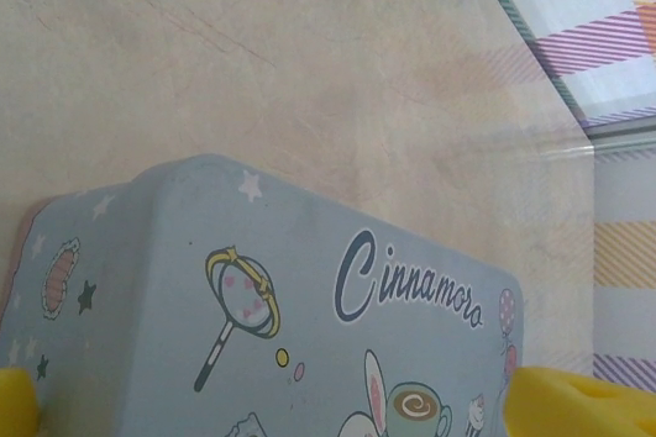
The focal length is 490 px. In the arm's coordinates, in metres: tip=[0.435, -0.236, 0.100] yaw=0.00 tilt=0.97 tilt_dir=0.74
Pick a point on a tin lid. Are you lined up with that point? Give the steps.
Tin lid: pixel (285, 335)
Where the gripper would land if it went straight down: (265, 393)
Offset right in the image ≈ 0.005 m
Offset up in the image ≈ 0.011 m
Image right, in the arm's axes = (cos(yaw), sin(yaw)) = (cos(0.00), sin(0.00)) = (1.000, 0.000)
Image up, in the arm's axes = (-sin(yaw), cos(yaw)) = (0.000, 1.000)
Move = offset right × image right + offset up × image up = 0.005 × (1.000, 0.000) + 0.011 × (0.000, 1.000) = (0.005, 0.011) m
Goal = tip + move = (0.435, -0.236) + (0.005, 0.011) = (0.440, -0.225) m
Distance to move = √(0.005² + 0.011²) = 0.012 m
Lined up (within 0.02 m)? 0.012 < 0.02, so yes
